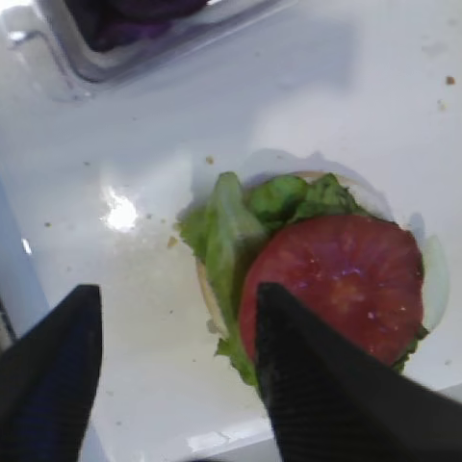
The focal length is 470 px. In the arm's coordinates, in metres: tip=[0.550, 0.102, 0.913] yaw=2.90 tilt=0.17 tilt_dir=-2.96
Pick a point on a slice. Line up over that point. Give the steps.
Slice: at (333, 285)
Going straight down, the gripper lands at: (146, 220)
Error right in the picture ~ 0.063 m
Error up in the picture ~ -0.014 m
Picture right, in the arm's axes = (cos(yaw), sin(yaw)) = (cos(2.90), sin(2.90)) = (-0.971, 0.239)
Picture up, in the arm's axes = (-sin(yaw), cos(yaw)) = (-0.239, -0.971)
Move = error right * picture right + error up * picture up = 0.063 * (-0.971, 0.239) + (-0.014) * (-0.239, -0.971) = (-0.058, 0.029) m
Target = tip + move = (0.550, 0.102) + (-0.058, 0.029) = (0.492, 0.131) m
Distance to move = sqrt((-0.058)**2 + 0.029**2) = 0.065 m
Lined up before the move (within 0.02 m)? 0.065 >= 0.02, so no
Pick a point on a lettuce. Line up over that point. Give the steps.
Lettuce: at (227, 236)
Going straight down, the gripper lands at: (146, 220)
Error right in the picture ~ 0.026 m
Error up in the picture ~ 0.003 m
Picture right, in the arm's axes = (cos(yaw), sin(yaw)) = (cos(2.90), sin(2.90)) = (-0.971, 0.239)
Picture up, in the arm's axes = (-sin(yaw), cos(yaw)) = (-0.239, -0.971)
Move = error right * picture right + error up * picture up = 0.026 * (-0.971, 0.239) + 0.003 * (-0.239, -0.971) = (-0.026, 0.003) m
Target = tip + move = (0.550, 0.102) + (-0.026, 0.003) = (0.524, 0.105) m
Distance to move = sqrt((-0.026)**2 + 0.003**2) = 0.026 m
Lined up before the move (within 0.02 m)? 0.026 >= 0.02, so no
